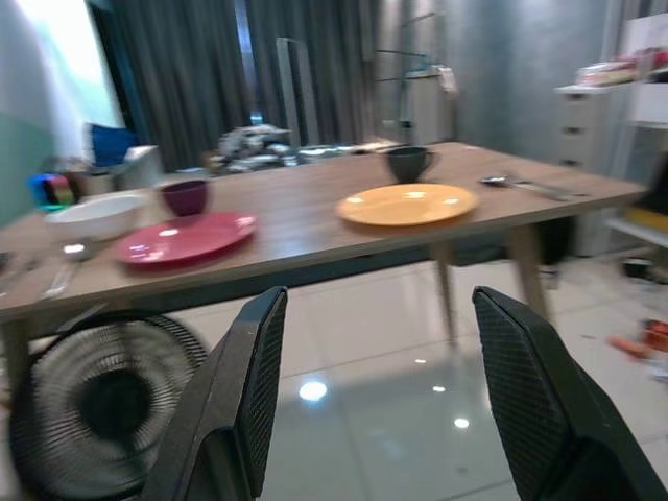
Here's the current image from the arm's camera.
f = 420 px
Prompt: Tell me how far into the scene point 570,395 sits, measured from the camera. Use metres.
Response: About 0.069 m

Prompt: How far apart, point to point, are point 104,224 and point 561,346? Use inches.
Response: About 28.1 in

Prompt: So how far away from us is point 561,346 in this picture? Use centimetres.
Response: About 7.9 cm

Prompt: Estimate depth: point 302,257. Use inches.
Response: About 21.6 in

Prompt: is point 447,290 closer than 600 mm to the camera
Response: No

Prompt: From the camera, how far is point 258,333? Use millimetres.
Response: About 83 mm

